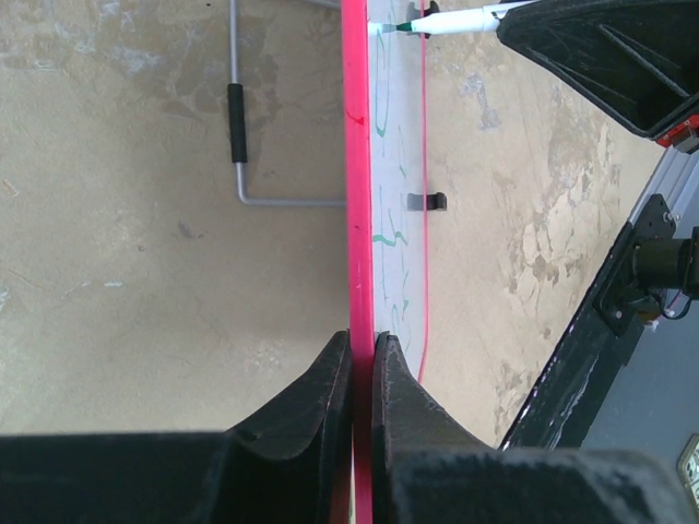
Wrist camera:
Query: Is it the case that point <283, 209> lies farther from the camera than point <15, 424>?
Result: yes
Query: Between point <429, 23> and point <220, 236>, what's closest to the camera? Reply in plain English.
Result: Point <429, 23> is closer.
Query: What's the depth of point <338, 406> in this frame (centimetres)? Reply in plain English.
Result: Approximately 9.0 cm.
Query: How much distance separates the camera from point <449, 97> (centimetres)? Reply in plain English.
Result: 42.6 cm from the camera.
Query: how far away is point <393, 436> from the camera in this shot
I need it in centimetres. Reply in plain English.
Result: 7.3 cm.
